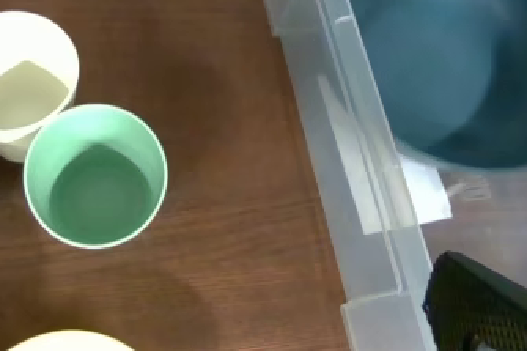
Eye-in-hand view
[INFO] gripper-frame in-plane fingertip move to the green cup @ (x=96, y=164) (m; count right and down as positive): -0.063, 0.120
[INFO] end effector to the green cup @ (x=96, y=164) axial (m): 0.226
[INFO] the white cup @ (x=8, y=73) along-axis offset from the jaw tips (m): 0.248
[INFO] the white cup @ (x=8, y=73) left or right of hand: left
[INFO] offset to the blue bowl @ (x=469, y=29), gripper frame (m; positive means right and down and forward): 0.214, 0.048, 0.304
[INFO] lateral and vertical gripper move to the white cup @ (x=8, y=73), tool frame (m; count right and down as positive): -0.122, 0.061
